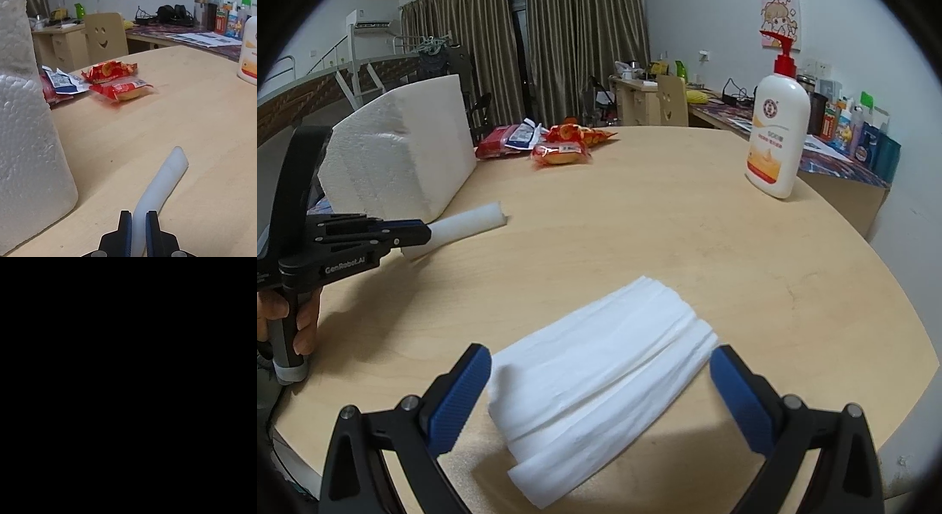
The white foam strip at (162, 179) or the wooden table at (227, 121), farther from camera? The wooden table lies farther out.
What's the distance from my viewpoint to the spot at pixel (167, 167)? 16.6 centimetres or so.
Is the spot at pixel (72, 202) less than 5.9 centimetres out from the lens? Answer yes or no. no
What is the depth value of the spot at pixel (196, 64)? I'd estimate 42.5 centimetres.
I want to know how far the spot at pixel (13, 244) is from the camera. The camera is 11.2 centimetres from the spot at pixel (13, 244).
